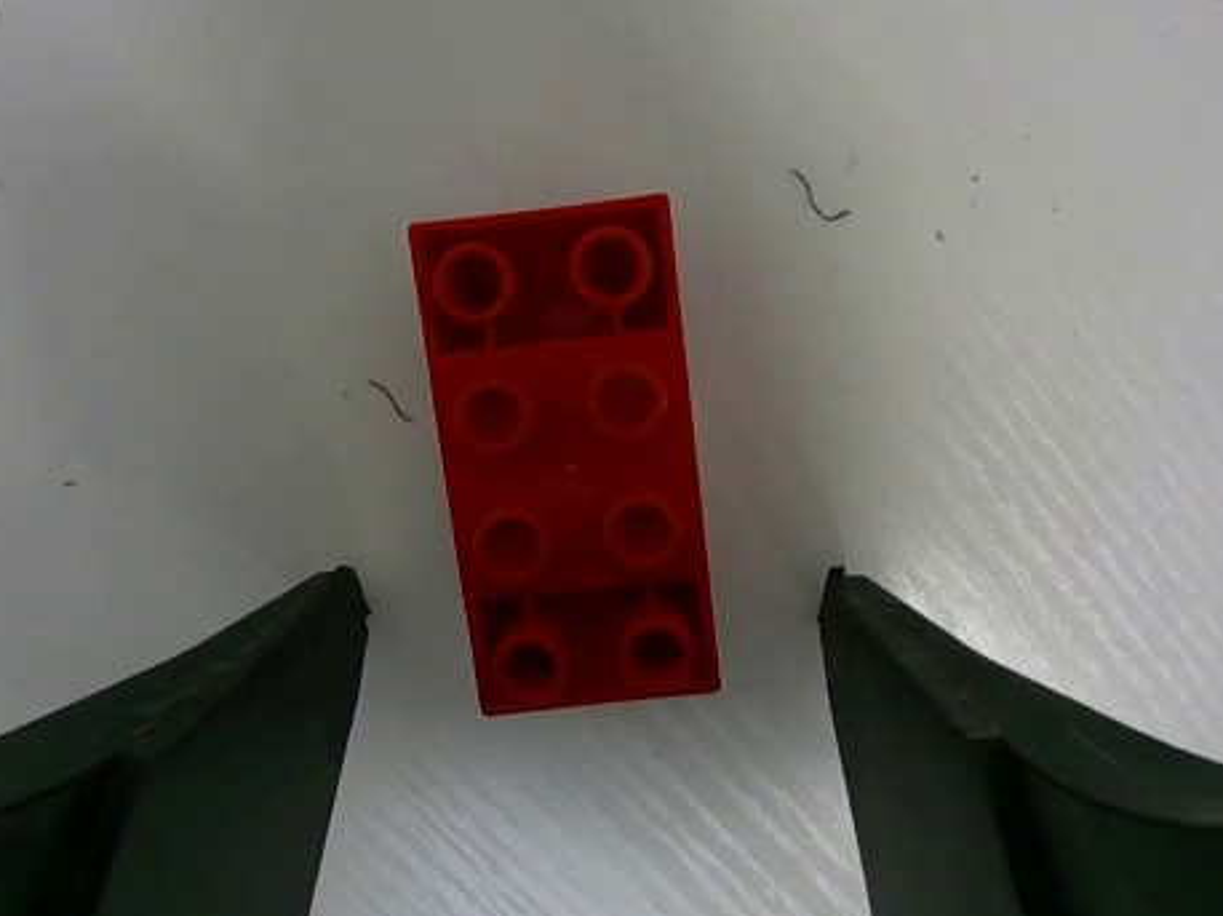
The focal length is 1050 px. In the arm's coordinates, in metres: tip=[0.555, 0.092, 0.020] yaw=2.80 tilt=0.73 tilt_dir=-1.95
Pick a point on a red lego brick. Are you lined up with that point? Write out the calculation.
Red lego brick: pixel (567, 455)
Spot straight below the gripper: (587, 596)
Gap right in the picture ≈ -0.002 m
Gap up in the picture ≈ 0.021 m
Picture right, in the arm's axes = (cos(yaw), sin(yaw)) = (cos(2.80), sin(2.80)) = (-0.942, 0.335)
Picture up, in the arm's axes = (-sin(yaw), cos(yaw)) = (-0.335, -0.942)
Move = gap right * picture right + gap up * picture up = -0.002 * (-0.942, 0.335) + 0.021 * (-0.335, -0.942) = (-0.005, -0.020) m
Target = tip + move = (0.555, 0.092) + (-0.005, -0.020) = (0.550, 0.072) m
Length of the move = sqrt((-0.005)^2 + (-0.020)^2) = 0.021 m
Lined up (within 0.02 m)? 0.021 >= 0.02, so no
